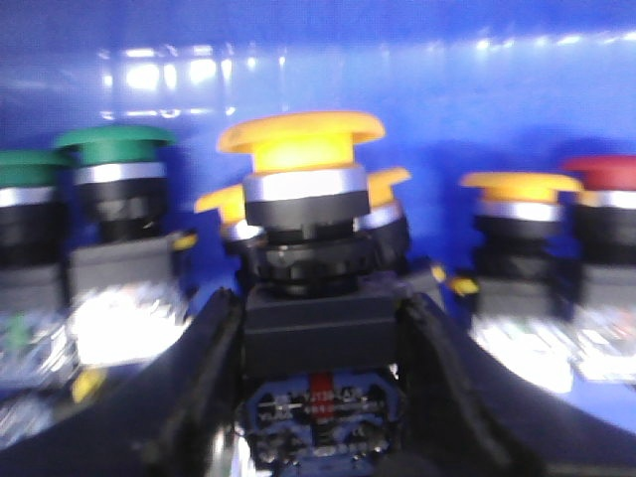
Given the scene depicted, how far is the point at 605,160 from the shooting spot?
166 millimetres

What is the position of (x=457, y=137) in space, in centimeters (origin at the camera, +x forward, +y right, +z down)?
(19.4, 5.5, -3.1)

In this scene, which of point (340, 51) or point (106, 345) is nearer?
point (106, 345)

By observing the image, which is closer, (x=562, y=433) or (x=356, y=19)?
(x=562, y=433)

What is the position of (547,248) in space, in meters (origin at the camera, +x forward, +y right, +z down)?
(0.169, 0.079, 0.011)

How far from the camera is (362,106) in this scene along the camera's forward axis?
0.638 ft

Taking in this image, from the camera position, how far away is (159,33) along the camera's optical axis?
19.0 cm

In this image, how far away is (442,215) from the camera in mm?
194

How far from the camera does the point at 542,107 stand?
0.195 m

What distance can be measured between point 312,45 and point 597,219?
123 millimetres

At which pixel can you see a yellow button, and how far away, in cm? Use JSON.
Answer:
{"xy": [301, 189], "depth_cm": 10.7}

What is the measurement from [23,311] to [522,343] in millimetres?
165

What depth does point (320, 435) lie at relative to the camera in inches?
4.42

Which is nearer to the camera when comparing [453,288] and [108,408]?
[108,408]

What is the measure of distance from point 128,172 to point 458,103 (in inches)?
4.97

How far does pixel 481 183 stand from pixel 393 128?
0.144 feet

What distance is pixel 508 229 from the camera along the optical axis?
0.545ft

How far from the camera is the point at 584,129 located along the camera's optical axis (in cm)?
19.5
